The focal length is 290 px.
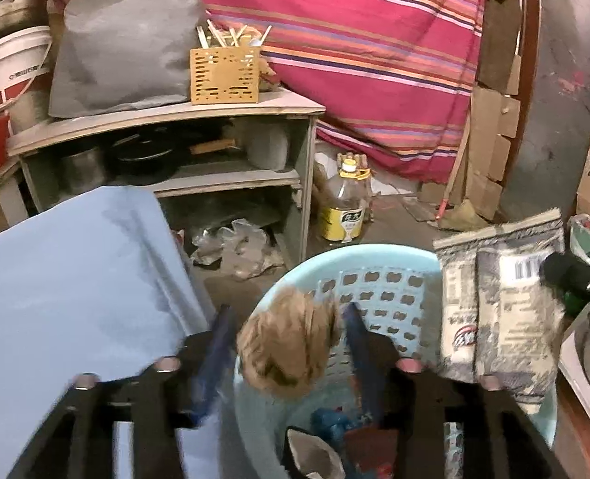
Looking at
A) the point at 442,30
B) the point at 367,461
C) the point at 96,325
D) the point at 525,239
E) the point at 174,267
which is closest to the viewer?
the point at 525,239

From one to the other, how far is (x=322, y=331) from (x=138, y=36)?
2.332 ft

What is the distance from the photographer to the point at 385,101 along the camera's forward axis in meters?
1.006

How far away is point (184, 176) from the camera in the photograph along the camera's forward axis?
2.320 feet

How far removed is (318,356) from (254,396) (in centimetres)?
6.1

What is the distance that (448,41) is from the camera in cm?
89.5

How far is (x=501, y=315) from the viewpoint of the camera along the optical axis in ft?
0.451

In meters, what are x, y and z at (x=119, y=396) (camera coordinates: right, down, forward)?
(-0.050, 0.045, 0.062)

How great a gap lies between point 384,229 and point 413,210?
284 mm

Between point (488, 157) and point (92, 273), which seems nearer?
point (92, 273)

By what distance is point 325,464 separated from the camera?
0.766 ft

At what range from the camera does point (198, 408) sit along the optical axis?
6.1 centimetres

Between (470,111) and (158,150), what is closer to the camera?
(158,150)

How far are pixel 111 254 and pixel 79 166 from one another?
1.822ft

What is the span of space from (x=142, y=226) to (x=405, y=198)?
1.415 metres

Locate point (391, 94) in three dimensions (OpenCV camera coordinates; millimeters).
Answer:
(386, -577, 992)

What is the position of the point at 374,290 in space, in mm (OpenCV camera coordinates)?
(80, 50, 276)

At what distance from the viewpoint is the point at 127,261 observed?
9.51 inches

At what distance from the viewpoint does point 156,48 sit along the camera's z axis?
48.7cm

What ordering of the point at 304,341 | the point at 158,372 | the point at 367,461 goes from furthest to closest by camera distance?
1. the point at 367,461
2. the point at 304,341
3. the point at 158,372

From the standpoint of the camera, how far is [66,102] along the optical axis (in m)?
0.559

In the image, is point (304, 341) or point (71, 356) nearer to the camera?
point (304, 341)

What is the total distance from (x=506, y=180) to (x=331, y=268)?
4.915 ft
